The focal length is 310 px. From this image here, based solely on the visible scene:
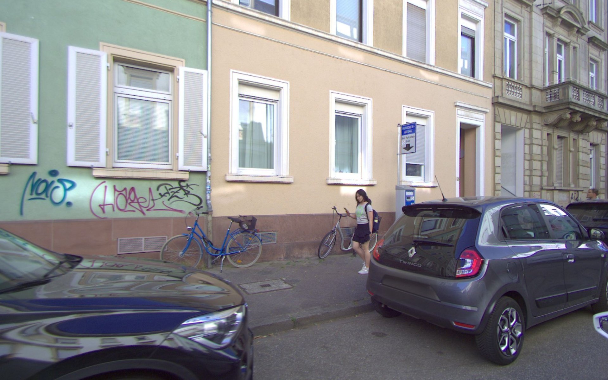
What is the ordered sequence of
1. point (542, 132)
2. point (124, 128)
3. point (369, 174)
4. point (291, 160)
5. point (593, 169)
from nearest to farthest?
1. point (124, 128)
2. point (291, 160)
3. point (369, 174)
4. point (542, 132)
5. point (593, 169)

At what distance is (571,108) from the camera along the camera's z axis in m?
11.9

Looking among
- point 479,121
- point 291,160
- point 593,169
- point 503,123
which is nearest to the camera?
point 291,160

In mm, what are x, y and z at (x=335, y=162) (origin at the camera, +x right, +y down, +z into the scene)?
(785, -791, 8519)

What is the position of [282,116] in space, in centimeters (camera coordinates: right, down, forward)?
(-52, -163, 692)

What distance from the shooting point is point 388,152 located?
334 inches

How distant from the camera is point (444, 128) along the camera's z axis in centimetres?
962

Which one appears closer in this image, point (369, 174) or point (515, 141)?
point (369, 174)

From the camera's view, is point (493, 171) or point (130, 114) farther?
point (493, 171)

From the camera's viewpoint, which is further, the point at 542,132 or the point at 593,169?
the point at 593,169

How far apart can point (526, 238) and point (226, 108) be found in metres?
5.39

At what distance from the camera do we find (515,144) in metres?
12.0

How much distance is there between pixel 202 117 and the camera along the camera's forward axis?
595 cm

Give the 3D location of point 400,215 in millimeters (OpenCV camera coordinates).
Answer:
(1193, 277, 3945)

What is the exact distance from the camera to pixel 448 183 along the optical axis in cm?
979

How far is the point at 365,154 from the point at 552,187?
377 inches

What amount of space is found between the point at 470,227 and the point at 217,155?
4726 millimetres

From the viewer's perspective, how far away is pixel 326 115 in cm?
755

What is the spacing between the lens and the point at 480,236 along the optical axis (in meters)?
3.04

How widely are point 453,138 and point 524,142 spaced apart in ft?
13.7

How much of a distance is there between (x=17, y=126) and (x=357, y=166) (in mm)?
6741

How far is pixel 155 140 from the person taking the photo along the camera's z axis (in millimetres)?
5917

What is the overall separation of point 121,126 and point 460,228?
18.7 feet
